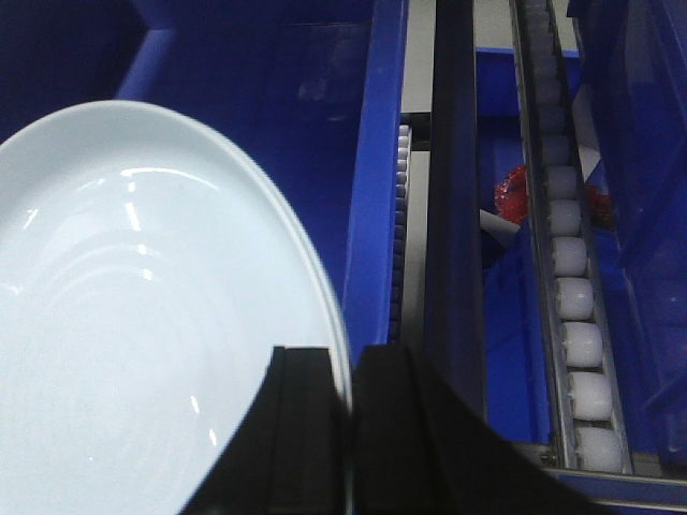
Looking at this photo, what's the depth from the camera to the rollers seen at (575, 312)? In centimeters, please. Its depth is about 39.0 centimeters.
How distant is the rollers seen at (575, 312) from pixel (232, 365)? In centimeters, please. My estimate is 31.0 centimeters.
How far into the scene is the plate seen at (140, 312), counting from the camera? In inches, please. The camera is 6.7 inches from the plate seen at (140, 312).
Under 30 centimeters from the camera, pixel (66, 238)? yes
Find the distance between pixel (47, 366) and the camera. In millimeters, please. Roughly 175 millimeters from the viewpoint.
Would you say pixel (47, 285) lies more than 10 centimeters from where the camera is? yes
